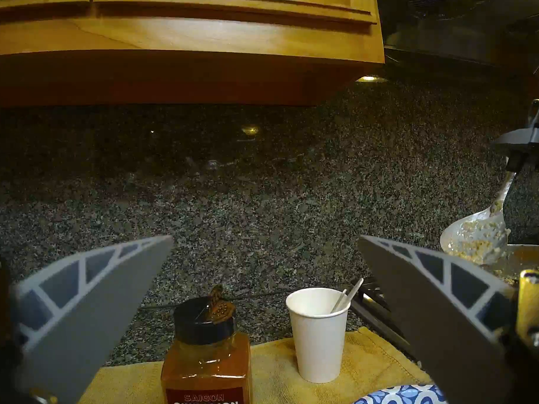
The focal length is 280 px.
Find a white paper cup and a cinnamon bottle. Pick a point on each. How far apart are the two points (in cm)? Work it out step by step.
White paper cup: at (318, 328), depth: about 34.2 cm
Cinnamon bottle: at (205, 377), depth: about 21.2 cm
Gap in the image plane: about 12.0 cm
Depth gap = 34.2 - 21.2 = 13.0 cm
Total distance = sqrt(gap in the image plane^2 + depth gap^2) = sqrt(12.0^2 + 13.0^2) = 17.7 cm
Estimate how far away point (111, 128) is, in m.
0.602
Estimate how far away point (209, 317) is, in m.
0.233
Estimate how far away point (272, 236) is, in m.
0.675
